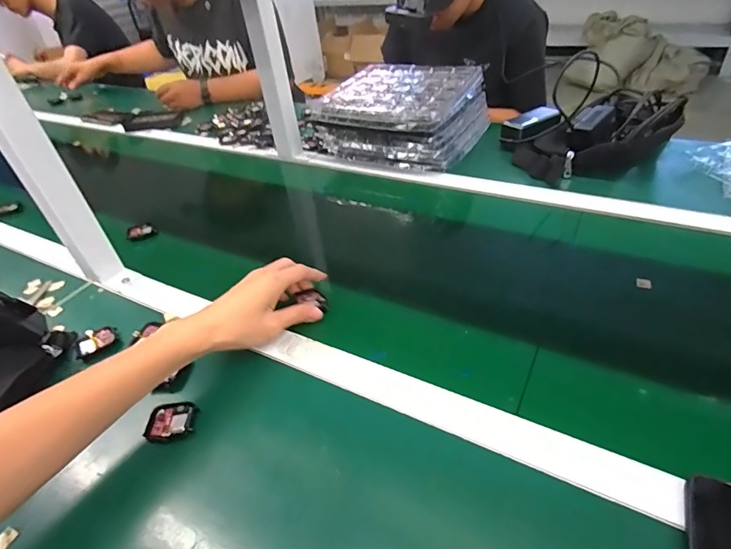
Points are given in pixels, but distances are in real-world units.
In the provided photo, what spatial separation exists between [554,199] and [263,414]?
58.7cm

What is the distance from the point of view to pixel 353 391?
43.3 cm

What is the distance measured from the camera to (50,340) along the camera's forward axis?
538 mm

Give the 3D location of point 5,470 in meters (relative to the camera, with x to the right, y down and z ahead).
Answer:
(-0.261, 0.142, 0.320)

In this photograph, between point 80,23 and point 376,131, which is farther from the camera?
point 80,23

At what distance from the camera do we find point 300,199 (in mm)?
970

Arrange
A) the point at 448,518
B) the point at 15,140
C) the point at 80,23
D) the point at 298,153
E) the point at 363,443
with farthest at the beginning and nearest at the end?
the point at 80,23
the point at 298,153
the point at 15,140
the point at 363,443
the point at 448,518

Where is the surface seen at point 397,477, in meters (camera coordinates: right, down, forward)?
(0.028, 0.172, 0.359)

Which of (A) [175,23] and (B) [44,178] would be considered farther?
(A) [175,23]

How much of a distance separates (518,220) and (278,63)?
0.56 metres

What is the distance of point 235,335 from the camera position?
1.463 ft

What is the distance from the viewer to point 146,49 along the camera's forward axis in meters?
1.61

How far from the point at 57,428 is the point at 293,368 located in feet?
0.67

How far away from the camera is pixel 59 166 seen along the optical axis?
55.8cm

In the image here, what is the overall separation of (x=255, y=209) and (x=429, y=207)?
0.92 meters

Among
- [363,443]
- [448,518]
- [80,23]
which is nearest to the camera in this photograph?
[448,518]

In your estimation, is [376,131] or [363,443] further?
[376,131]

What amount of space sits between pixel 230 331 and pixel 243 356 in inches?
2.32

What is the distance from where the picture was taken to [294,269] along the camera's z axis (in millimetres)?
503

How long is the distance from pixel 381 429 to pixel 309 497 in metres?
0.08

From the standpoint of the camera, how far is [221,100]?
1295 millimetres

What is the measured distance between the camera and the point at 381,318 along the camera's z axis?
3.503ft

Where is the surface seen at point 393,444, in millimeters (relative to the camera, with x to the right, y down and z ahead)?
(26, 152, 382)
